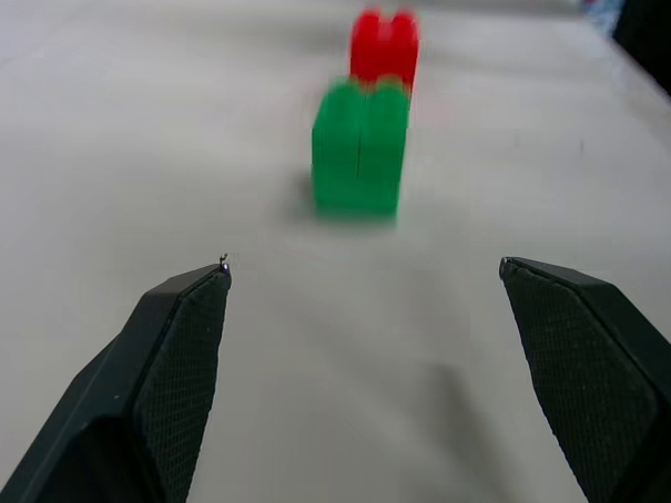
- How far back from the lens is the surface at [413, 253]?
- Looks like 15.5 centimetres.
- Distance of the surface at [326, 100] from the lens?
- I'd say 15.6 centimetres.
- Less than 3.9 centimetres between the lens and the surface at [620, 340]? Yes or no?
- no
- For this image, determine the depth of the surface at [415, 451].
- It's 10.5 centimetres away.
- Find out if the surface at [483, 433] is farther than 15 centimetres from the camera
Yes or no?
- no
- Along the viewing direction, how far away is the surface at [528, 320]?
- 9.1 centimetres.
